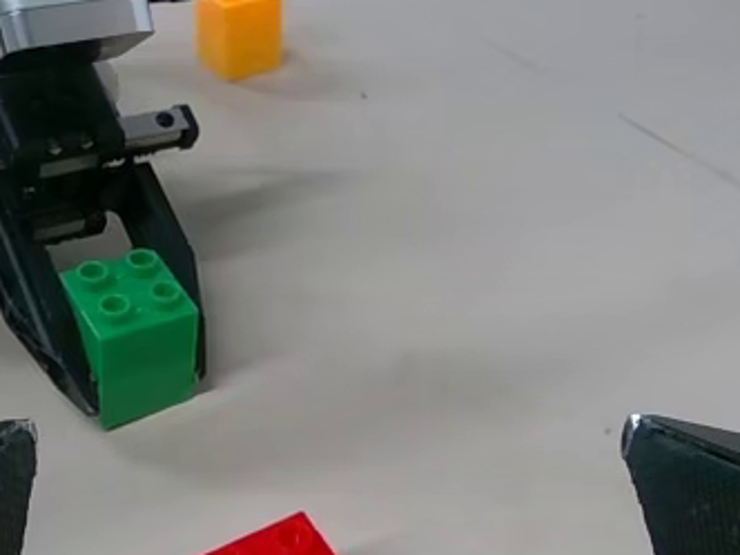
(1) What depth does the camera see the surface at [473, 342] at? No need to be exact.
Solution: 299mm.
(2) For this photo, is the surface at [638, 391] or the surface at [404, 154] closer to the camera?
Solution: The surface at [638, 391].
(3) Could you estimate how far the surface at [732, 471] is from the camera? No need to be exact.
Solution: 84mm.
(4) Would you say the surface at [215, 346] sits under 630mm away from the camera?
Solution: Yes.
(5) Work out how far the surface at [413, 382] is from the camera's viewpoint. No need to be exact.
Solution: 283mm.
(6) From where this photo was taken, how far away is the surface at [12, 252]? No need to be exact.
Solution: 254mm.
